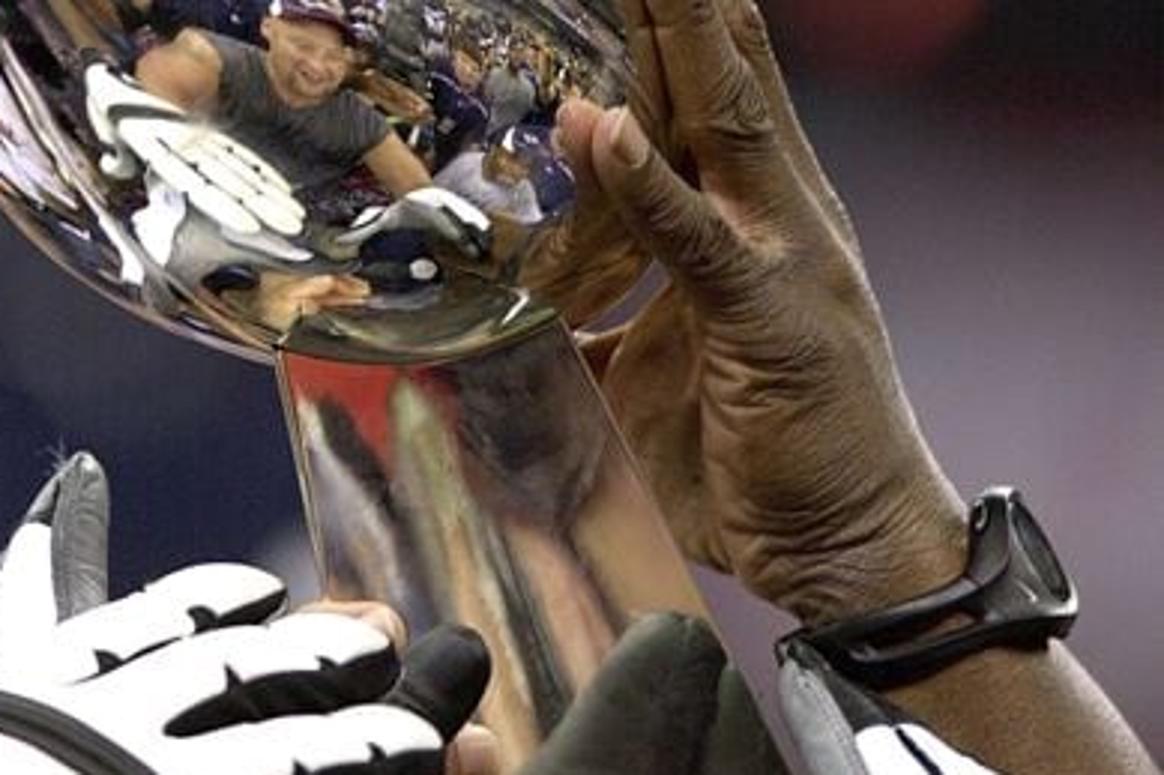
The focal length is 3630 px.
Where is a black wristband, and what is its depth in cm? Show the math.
Pixel: (976, 599)
Edges: (836, 668), (1054, 555)
Apparent size = sqrt((1054 - 836)**2 + (668 - 555)**2) = 246 px
Actual size ~ 7.0 cm
Depth = focal length * actual size / apparent size = 3630 * 7.0 / 246 = 103.3 cm
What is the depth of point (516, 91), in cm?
85.5
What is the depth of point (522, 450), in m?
0.91
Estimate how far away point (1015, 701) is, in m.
1.04
